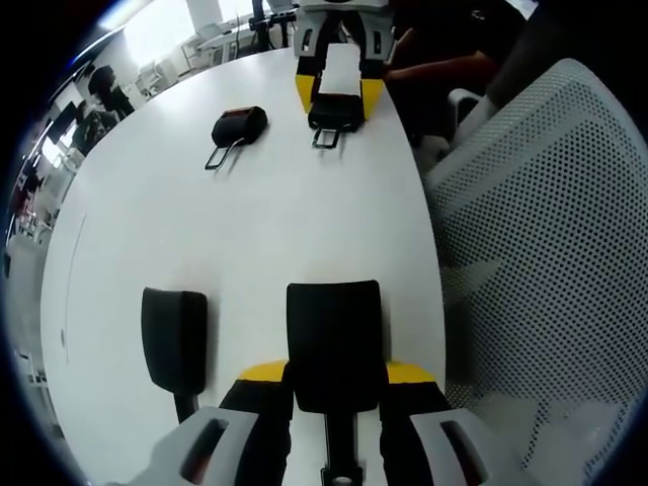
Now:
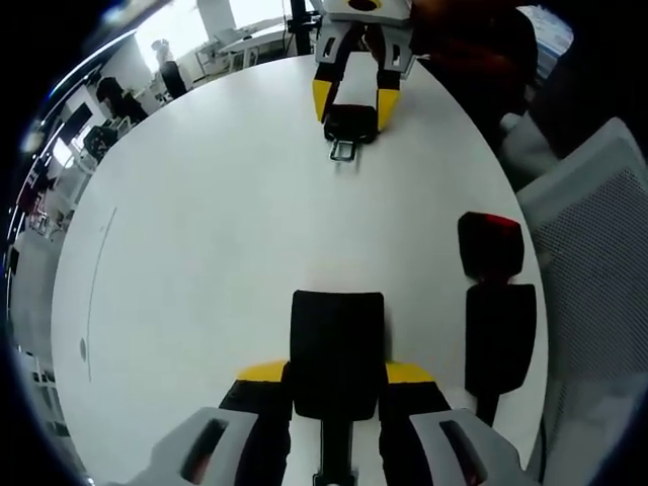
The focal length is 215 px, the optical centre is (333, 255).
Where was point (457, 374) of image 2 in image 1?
hidden
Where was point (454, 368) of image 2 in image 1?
hidden
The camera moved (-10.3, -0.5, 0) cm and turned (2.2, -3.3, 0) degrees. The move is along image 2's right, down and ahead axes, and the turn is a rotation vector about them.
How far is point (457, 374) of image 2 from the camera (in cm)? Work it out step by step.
Match in image 1: hidden, so can't triangulate
Estimated depth ~ 11.9 cm
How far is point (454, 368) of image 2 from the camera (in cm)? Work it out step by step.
Match in image 1: hidden, so can't triangulate
Estimated depth ~ 12.1 cm
